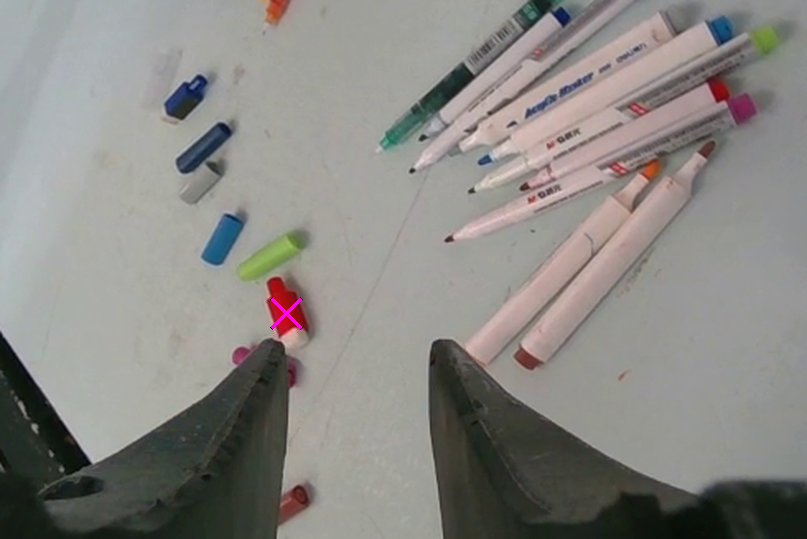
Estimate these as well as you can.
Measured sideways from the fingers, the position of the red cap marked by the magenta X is 3.7 cm left.
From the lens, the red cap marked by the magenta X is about 36.9 cm away.
